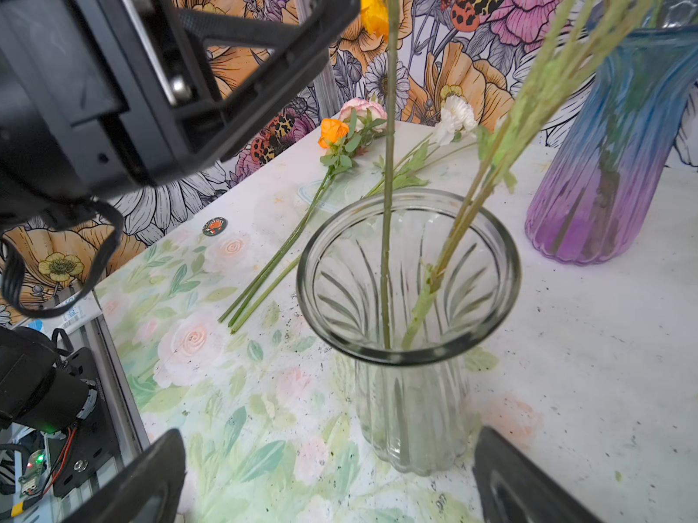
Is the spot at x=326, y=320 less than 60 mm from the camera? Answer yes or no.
no

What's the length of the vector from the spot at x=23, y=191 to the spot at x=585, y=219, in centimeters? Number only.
44

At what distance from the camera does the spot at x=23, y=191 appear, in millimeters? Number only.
98

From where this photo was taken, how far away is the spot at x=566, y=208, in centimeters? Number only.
34

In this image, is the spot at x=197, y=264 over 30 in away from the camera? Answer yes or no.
no

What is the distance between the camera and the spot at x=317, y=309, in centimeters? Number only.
13

